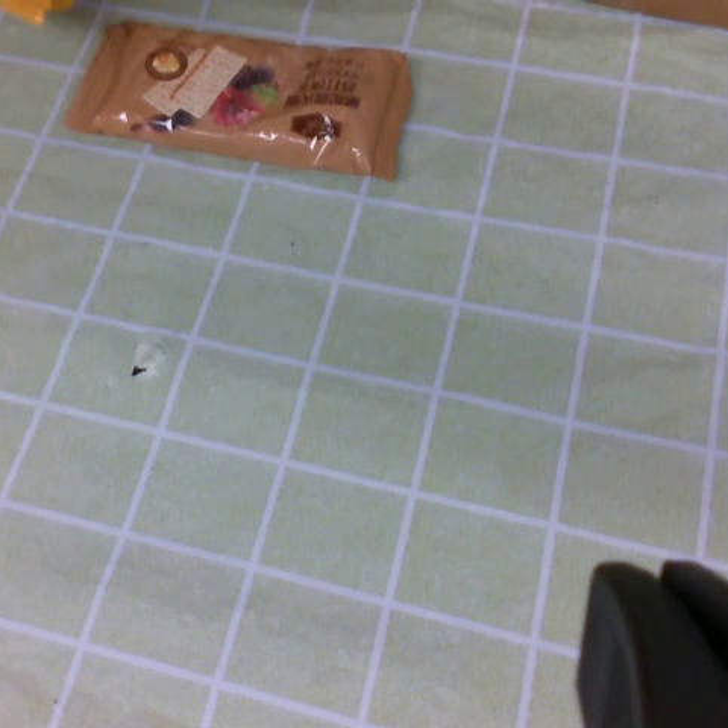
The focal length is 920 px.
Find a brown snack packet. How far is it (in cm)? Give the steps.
Pixel: (301, 106)
Edge pixels: (83, 77), (405, 117)
Size in pixels = sqrt((405 - 83)**2 + (117 - 77)**2) = 324 px
True size ~ 14.1 cm
Depth = focal length * true size / size in pixels = 920 * 14.1 / 324 = 40.0 cm
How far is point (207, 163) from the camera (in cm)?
39.3
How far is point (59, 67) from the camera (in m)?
0.422
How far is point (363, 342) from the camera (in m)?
0.351
